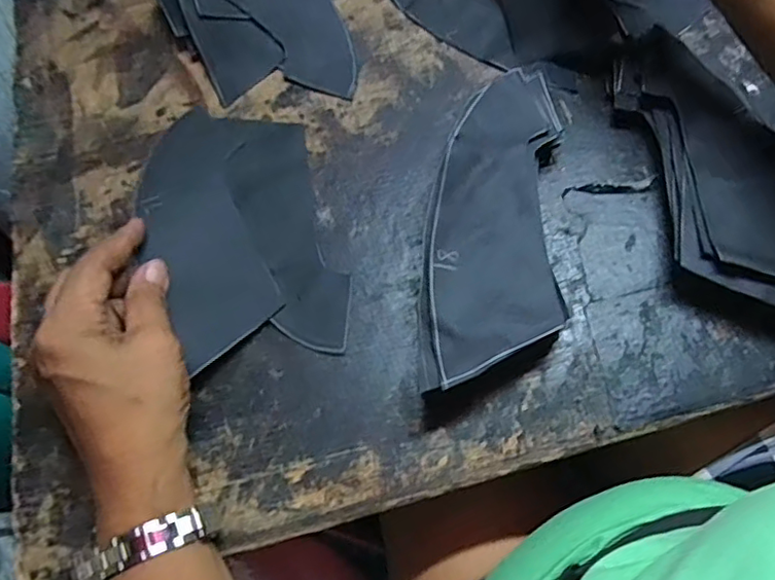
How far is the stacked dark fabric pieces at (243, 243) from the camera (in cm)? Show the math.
Edge pixels: (194, 109), (194, 376)
Real size: about 16.3 cm
Size in pixels = 376 - 109 = 267 px
Focal length: about 590 px
Distance = focal length * real size / size in pixels = 590 * 16.3 / 267 = 36.0 cm
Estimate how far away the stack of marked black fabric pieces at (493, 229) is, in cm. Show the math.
Edge pixels: (497, 77), (497, 364)
Real size: about 17.2 cm
Size in pixels = 364 - 77 = 287 px
Distance = focal length * real size / size in pixels = 590 * 17.2 / 287 = 35.4 cm
